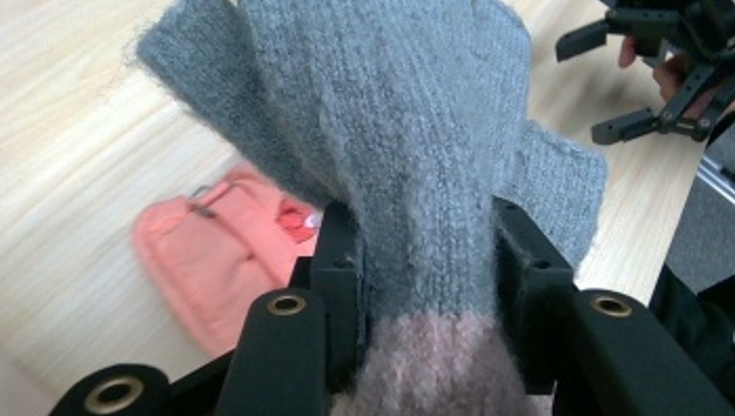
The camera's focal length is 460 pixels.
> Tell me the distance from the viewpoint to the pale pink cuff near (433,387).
around 2.8 in
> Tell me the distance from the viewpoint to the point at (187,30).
around 3.8 in
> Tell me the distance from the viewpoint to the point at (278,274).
around 9.7 in
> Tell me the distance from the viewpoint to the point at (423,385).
around 2.8 in
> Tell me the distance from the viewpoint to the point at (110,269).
around 10.6 in
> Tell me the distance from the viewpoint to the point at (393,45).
around 3.5 in
